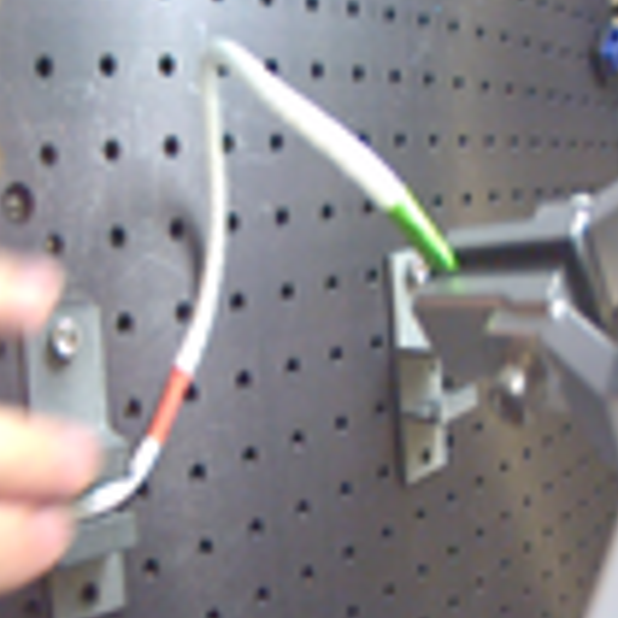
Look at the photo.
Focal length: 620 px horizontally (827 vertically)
Seen from the camera, the point at (x=303, y=279) lies at a depth of 0.27 meters.
The depth of the point at (x=491, y=208) is 0.35 meters.
When the point at (x=85, y=214) and the point at (x=450, y=179) are compared by camera distance, the farther is the point at (x=450, y=179).
The distance from the camera to the point at (x=503, y=426) is 0.36 meters.
Measured in 3D, the distance from the point at (x=303, y=279) to the point at (x=503, y=426) is 0.16 meters.
The range from the camera to the point at (x=238, y=244) is 0.25 meters.
The point at (x=303, y=238) and the point at (x=238, y=244) sit about 0.03 meters from each other.
The picture puts the point at (x=303, y=238) at a depth of 0.27 meters.
